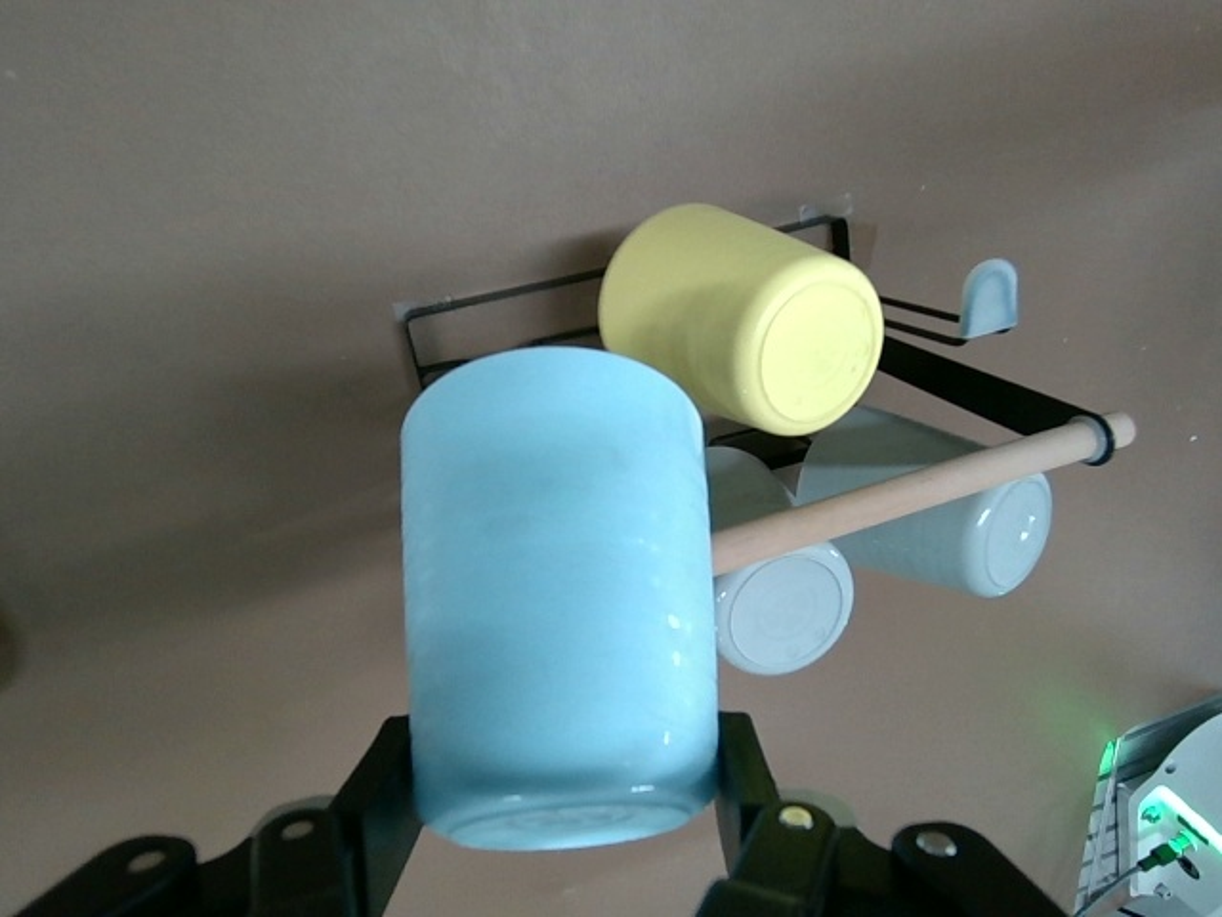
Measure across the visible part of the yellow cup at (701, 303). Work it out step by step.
Actual size ≈ 10.5 cm
Edges: (609, 264), (871, 375)
Size in pixels = sqrt((871 - 609)^2 + (375 - 264)^2) = 285 px
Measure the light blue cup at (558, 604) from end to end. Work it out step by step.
Actual size ≈ 9.4 cm
Edges: (547, 348), (570, 848)
Size in pixels = sqrt((570 - 547)^2 + (848 - 348)^2) = 501 px
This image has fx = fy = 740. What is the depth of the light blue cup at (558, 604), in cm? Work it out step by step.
Depth = focal length * actual size / size in pixels = 740 * 9.4 / 501 = 13.9 cm
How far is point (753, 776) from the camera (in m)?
0.129
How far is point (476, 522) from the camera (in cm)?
13.5
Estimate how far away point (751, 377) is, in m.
0.231
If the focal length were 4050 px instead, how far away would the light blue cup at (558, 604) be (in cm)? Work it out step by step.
Depth = focal length * actual size / size in pixels = 4050 * 9.4 / 501 = 76.0 cm
